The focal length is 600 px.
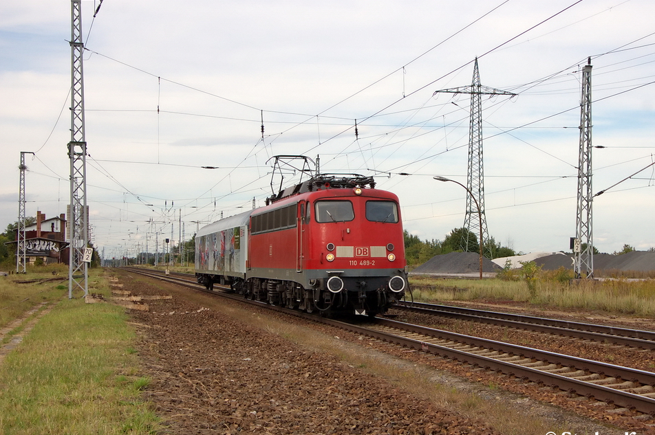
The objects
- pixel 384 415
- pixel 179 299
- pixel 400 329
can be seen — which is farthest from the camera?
pixel 179 299

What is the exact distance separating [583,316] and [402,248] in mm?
6762

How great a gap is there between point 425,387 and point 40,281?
1579 inches

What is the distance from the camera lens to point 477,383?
30.0ft

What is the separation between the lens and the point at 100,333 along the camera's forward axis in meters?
13.5

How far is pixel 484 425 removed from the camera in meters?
6.68

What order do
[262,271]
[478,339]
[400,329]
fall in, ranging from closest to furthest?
[478,339] → [400,329] → [262,271]

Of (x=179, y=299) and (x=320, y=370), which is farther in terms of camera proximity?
(x=179, y=299)

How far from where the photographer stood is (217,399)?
786 cm

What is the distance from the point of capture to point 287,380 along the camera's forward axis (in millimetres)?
9242

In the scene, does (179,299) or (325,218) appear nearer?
(325,218)

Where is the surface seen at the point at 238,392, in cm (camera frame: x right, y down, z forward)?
(-125, 245, 837)

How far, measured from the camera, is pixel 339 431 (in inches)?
259

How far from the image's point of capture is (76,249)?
24.2 metres

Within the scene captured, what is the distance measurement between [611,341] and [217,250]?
22814mm

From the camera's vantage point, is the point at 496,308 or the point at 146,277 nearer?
the point at 496,308

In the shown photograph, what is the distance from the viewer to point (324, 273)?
16.1m

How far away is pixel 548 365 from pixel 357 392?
3.78 m

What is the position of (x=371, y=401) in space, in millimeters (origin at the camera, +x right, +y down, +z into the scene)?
(576, 2391, 7737)

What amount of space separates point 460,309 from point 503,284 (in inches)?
357

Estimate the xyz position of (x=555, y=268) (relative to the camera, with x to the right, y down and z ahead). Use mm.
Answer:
(21146, 4727, 55043)

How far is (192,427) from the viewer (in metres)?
6.39

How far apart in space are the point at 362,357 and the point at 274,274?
8777mm
